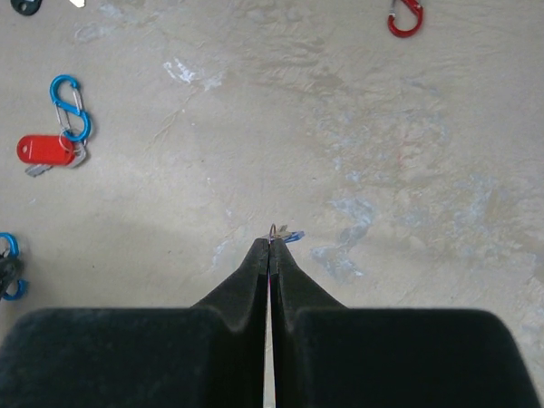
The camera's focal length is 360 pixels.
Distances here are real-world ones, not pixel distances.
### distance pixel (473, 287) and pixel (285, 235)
0.132 m

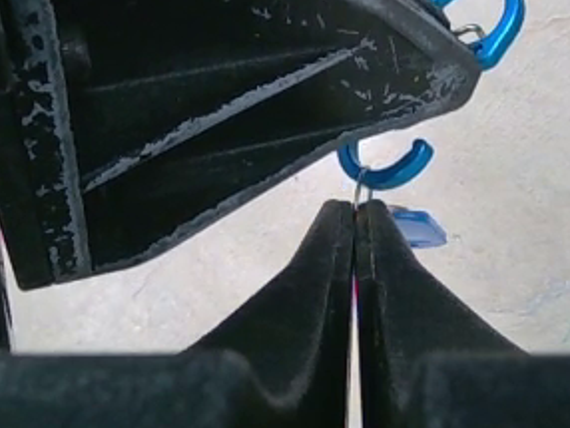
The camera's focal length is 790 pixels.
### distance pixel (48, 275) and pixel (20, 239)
0.010 m

